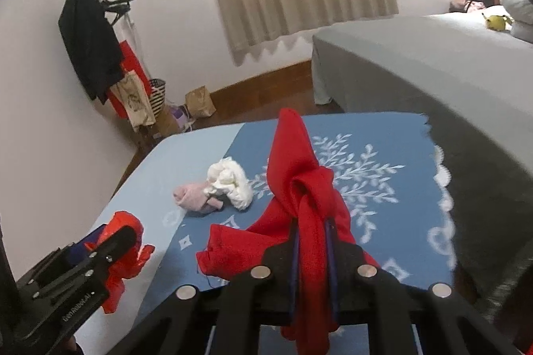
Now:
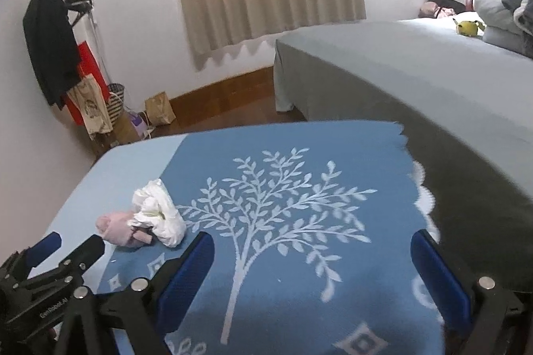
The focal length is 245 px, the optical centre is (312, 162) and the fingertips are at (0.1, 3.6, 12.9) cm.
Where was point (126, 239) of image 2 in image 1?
[200, 205]
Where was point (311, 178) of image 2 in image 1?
[353, 157]
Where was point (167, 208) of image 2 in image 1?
[241, 177]
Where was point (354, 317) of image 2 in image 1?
[385, 254]
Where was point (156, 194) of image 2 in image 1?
[232, 166]
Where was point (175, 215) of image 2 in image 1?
[247, 183]
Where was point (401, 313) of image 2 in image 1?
[420, 256]
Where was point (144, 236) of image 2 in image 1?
[216, 202]
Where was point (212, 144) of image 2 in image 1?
[268, 130]
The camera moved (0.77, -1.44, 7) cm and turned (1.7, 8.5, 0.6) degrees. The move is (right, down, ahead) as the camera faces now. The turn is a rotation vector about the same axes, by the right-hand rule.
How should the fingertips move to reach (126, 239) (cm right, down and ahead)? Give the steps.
Same point in image 1: (200, 205)
Lens distortion: too large to triangulate
Depth by eye ≈ 18.0 cm
Right of the camera ≈ -18.4 cm
Down from the camera ≈ 7.6 cm
From the fingertips = (right, down, depth) - fingertips = (-18.4, 7.6, 18.0) - (0.1, 3.6, 12.9) = (-18.5, 4.0, 5.1) cm
If I closed now, would that point be between the fingertips? no
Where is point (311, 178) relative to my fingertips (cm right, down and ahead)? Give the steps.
Same point in image 1: (353, 157)
Lens distortion: small
Corrected for the turn = (353, 157) rotated by (-1.7, -8.5, -0.6) degrees = (316, 164)
Shift in y = 164 - 178 = -14 px
Pixels from centre = 164 - 162 = 2 px
Depth = (focal length · move down - pixels from centre · move ahead) / shift = (245 · (-1.44) - 2 · 7) / (-14) = (-352.8 - 14) / (-14) = -366.8 / (-14) = 26.2 cm
Right of the camera = (x - centre x) · depth / focal length = (311 - 312) · 26.2 / 245 = -0.1 cm
Down from the camera = (y - centre y) · depth / focal length = (178 - 162) · 26.2 / 245 = 1.7 cm
From the fingertips = (right, down, depth) - fingertips = (-0.1, 1.7, 26.2) - (0.1, 3.6, 12.9) = (-0.2, -1.9, 13.3) cm
If I closed now, would that point be between the fingertips? no
